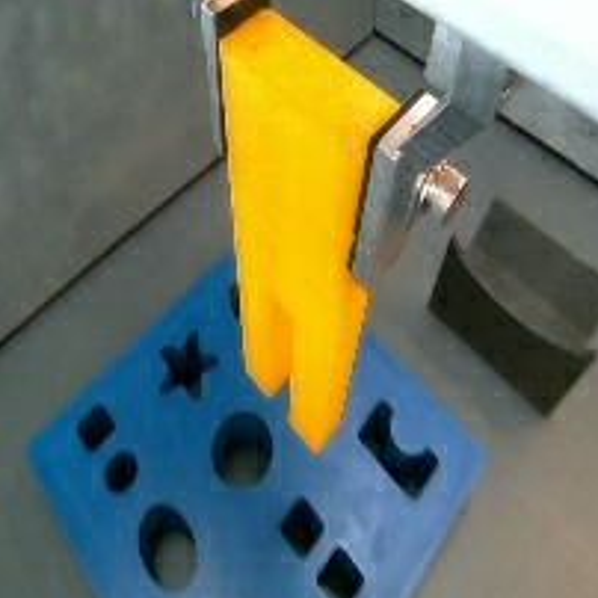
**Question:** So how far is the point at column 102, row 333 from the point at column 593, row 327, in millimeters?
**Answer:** ~434 mm

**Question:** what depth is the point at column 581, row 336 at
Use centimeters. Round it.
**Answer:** The depth is 42 cm.

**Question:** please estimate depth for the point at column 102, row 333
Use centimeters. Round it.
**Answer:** The camera is 41 cm from the point at column 102, row 333.

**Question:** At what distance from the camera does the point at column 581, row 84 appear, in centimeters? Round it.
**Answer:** Somewhere near 7 cm.

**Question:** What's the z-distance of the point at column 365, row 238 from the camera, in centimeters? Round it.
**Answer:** Depth: 13 cm.

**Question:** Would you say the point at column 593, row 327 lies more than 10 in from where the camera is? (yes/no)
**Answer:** yes

